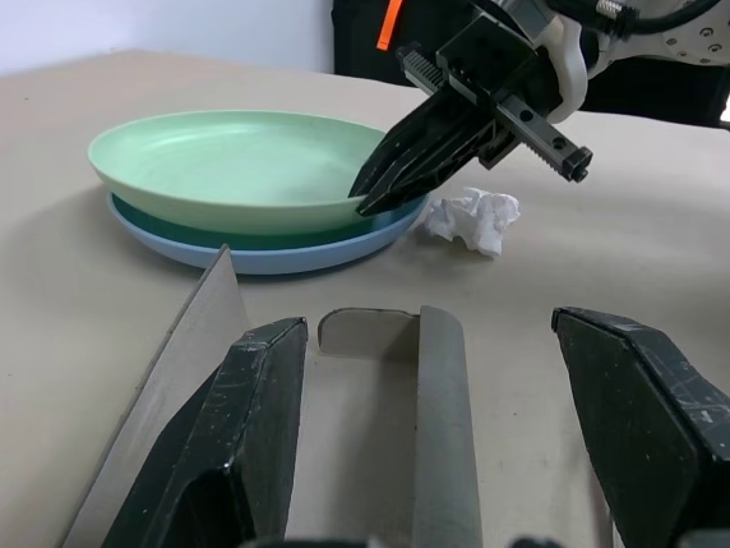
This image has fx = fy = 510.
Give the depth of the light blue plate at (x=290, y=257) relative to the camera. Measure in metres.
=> 0.233 meters.
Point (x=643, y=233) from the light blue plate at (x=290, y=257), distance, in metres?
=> 0.214 meters.
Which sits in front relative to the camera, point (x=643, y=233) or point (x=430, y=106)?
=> Point (x=430, y=106).
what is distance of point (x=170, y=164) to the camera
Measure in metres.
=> 0.324 meters.
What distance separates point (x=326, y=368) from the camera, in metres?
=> 0.195 meters.
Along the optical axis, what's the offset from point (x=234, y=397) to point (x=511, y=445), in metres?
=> 0.102 meters.
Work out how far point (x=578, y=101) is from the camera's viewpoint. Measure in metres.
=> 0.222 meters.
